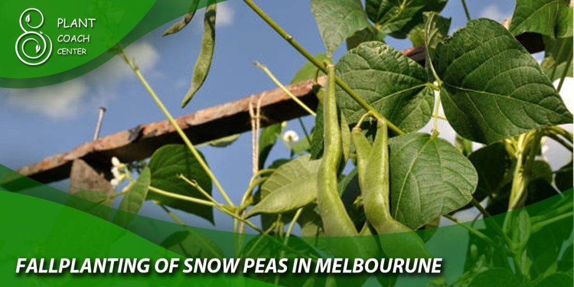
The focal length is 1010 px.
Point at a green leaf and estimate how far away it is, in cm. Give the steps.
Position in the image: (427, 179)
Edge pixels: (419, 133), (434, 218)
Apparent size = √((434 − 419)² + (218 − 133)²) = 86 px
Actual size ≈ 6.2 cm
Depth = focal length × actual size / apparent size = 1010 × 6.2 / 86 = 72.8 cm
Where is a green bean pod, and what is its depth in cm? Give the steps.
Position in the image: (331, 167)
Edge pixels: (329, 66), (334, 235)
Apparent size = √((334 − 329)² + (235 − 66)²) = 169 px
Actual size ≈ 11.0 cm
Depth = focal length × actual size / apparent size = 1010 × 11.0 / 169 = 65.7 cm
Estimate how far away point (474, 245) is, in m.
0.899
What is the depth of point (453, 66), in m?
0.763
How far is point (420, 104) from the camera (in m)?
0.795
